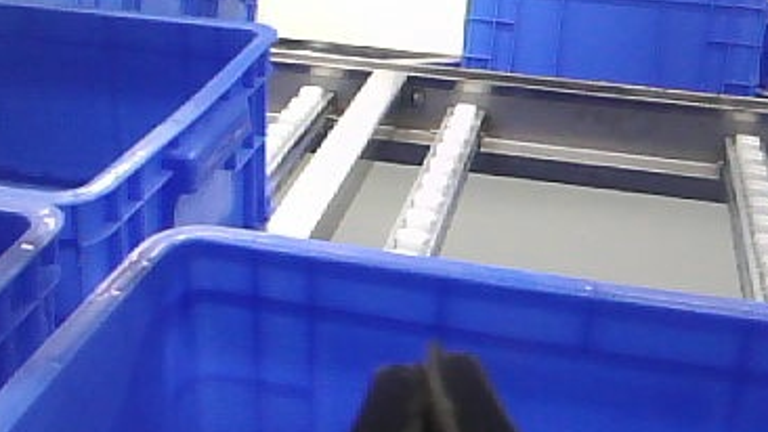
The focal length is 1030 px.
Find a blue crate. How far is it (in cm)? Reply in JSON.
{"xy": [653, 32], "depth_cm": 148.2}
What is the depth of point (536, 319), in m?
0.48
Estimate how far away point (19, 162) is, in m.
0.90
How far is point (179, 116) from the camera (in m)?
0.65
